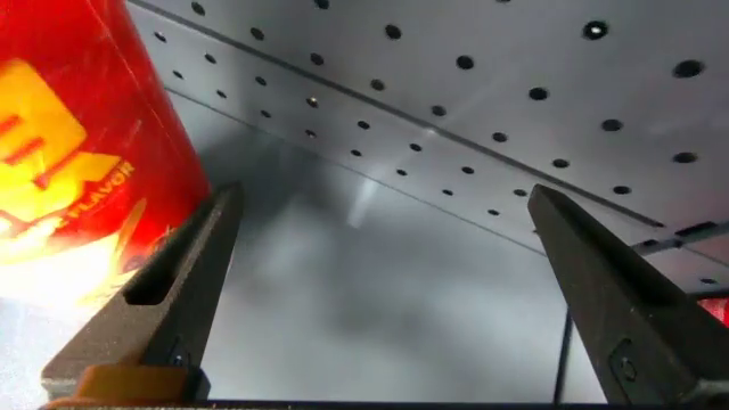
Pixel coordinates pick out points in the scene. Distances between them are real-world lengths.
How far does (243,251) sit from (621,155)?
0.582ft

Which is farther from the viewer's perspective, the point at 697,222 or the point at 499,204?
the point at 499,204

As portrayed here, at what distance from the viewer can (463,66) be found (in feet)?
0.432

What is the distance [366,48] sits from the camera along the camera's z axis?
0.142m

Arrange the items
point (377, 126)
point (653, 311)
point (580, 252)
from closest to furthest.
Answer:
point (653, 311)
point (580, 252)
point (377, 126)

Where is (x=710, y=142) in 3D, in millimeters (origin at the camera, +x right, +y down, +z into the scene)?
(109, -19, 116)

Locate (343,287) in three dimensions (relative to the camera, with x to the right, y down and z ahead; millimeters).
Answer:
(-10, 45, 201)

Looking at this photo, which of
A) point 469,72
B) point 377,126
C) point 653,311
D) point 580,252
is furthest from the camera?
point 377,126

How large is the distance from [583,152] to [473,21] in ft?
0.222

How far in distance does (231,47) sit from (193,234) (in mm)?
113

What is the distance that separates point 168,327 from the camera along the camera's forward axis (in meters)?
0.073

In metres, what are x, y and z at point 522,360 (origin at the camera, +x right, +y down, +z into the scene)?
(0.086, 0.084, 0.199)

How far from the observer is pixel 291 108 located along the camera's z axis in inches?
7.76

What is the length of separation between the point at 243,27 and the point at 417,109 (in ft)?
0.271

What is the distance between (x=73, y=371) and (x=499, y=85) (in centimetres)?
13.8

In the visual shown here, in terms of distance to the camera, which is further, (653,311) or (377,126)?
(377,126)

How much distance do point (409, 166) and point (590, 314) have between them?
0.409ft

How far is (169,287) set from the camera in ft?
0.273

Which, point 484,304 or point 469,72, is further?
point 484,304

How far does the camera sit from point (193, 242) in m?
0.094

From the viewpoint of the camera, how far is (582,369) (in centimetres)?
19.7

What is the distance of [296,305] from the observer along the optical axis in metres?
0.194

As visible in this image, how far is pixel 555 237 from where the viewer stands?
0.106 meters
